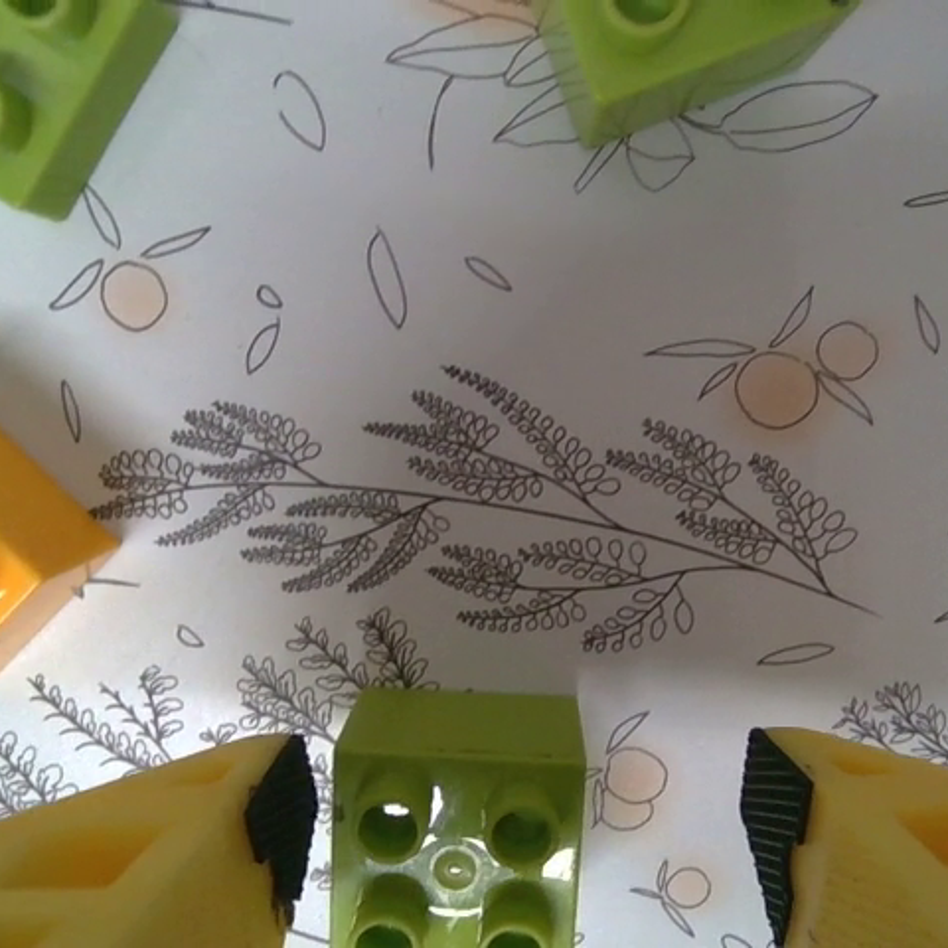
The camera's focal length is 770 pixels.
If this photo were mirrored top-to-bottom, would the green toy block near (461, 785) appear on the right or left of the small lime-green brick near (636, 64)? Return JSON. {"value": "left"}
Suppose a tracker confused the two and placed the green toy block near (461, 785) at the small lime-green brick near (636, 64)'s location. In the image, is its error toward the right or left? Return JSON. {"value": "right"}
